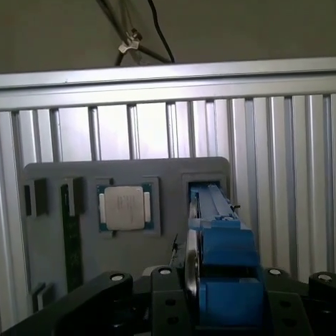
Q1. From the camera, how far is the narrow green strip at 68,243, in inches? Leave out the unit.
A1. 10.4

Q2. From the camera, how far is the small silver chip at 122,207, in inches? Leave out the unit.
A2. 10.5

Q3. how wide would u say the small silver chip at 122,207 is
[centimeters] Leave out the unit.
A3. 3.8

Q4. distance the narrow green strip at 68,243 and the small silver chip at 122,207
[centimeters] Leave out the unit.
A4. 6.1

